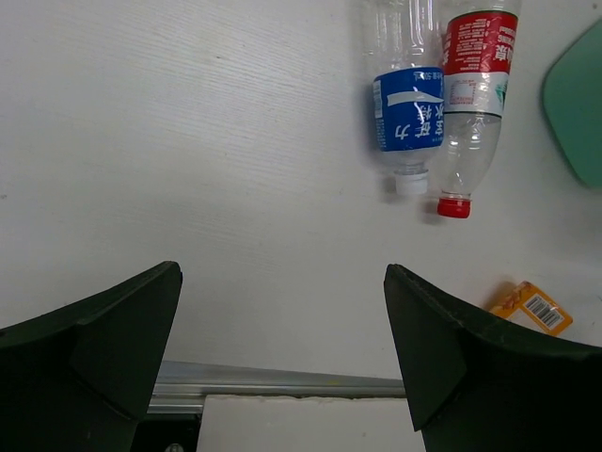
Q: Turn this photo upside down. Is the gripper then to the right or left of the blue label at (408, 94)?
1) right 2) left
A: 1)
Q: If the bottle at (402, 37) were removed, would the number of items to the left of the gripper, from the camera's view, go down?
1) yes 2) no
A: 2)
